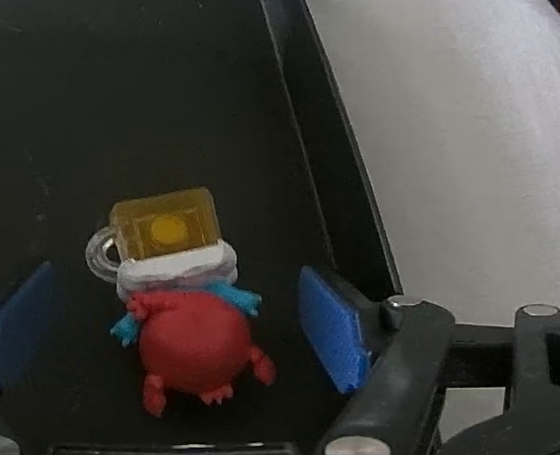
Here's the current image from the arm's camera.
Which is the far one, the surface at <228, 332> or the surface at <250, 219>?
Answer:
The surface at <250, 219>
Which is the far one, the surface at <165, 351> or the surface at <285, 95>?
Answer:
The surface at <285, 95>
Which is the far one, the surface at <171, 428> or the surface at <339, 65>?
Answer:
The surface at <339, 65>
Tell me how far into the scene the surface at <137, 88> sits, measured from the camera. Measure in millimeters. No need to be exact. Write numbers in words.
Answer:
Two hundred millimetres
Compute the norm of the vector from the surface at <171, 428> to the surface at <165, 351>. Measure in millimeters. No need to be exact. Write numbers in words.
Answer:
Thirty-five millimetres
